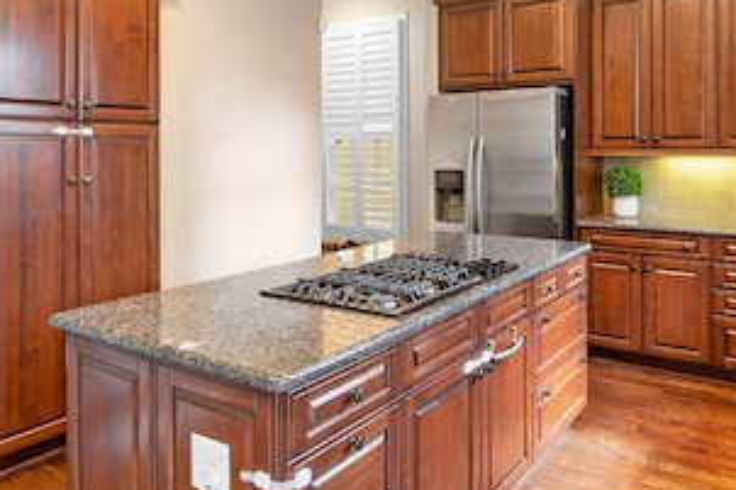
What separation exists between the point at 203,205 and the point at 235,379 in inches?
94.5

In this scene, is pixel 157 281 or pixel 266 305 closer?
pixel 266 305

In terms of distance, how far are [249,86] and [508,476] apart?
2.62m

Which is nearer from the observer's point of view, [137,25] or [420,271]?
[420,271]

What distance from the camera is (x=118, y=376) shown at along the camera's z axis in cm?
176

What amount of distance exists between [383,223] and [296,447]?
4218 mm

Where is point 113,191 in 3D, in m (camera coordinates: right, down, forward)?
(-1.19, -0.27, 3.03)

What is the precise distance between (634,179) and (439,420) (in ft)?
9.90

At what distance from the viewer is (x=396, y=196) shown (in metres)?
5.44

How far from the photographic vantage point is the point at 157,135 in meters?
3.20

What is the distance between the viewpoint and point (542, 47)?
4.26 m

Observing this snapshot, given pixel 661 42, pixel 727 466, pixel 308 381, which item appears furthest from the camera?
pixel 661 42

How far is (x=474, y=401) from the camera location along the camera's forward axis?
7.41ft

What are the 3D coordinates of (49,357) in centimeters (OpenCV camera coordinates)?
(-135, 45, 287)

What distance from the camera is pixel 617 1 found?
416 cm

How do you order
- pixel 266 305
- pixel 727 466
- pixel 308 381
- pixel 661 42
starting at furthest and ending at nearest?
1. pixel 661 42
2. pixel 727 466
3. pixel 266 305
4. pixel 308 381

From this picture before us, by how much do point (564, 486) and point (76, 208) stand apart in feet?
7.86

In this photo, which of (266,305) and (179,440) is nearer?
(179,440)

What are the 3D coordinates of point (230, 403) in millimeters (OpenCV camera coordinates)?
(-309, 342, 1528)

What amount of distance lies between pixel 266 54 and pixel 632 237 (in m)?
2.59

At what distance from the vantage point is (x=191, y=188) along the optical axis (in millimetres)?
3655

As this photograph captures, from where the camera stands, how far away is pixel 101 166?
2965 millimetres

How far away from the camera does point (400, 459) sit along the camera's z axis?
74.4 inches
